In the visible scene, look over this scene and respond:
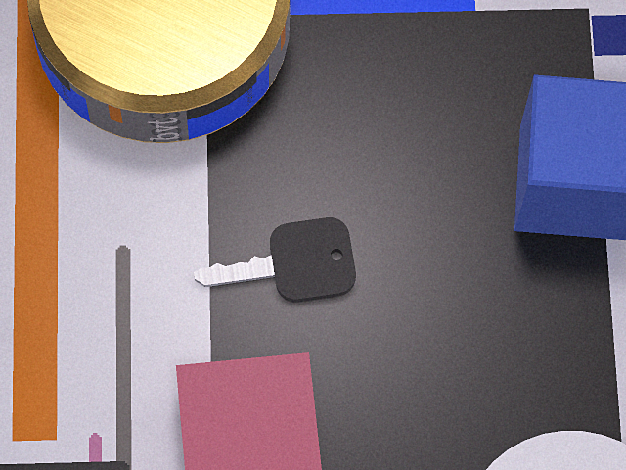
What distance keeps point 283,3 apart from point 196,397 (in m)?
0.132

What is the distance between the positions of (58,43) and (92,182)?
0.050 metres

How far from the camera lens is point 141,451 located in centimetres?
74.0

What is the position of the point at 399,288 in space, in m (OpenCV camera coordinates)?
(0.028, 0.017, 0.759)

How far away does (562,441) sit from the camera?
2.374 ft

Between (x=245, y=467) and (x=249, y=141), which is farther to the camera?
(x=249, y=141)

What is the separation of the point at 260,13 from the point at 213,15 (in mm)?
15

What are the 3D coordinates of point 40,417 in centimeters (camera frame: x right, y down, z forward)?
(-8.6, 5.8, 74.3)

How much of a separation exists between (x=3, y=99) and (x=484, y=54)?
0.529ft

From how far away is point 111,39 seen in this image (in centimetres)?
74.8

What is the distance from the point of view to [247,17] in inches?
29.59

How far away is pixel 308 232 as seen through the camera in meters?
0.762

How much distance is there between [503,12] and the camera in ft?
2.598

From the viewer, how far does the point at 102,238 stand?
0.763 meters

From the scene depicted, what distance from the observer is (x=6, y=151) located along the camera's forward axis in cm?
77.3

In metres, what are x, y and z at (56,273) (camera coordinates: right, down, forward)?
(-0.083, 0.013, 0.759)

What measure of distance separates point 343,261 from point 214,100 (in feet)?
0.220

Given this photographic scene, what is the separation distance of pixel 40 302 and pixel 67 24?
8.9cm

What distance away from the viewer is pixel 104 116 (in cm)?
75.8

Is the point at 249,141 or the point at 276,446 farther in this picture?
the point at 249,141
